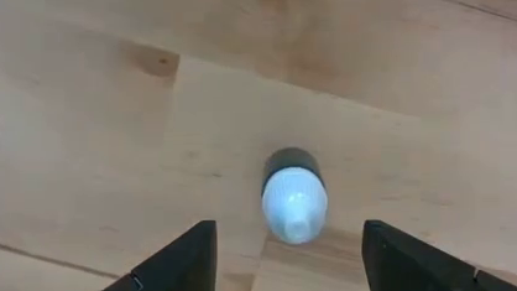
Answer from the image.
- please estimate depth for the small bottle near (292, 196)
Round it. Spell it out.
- Eleven centimetres
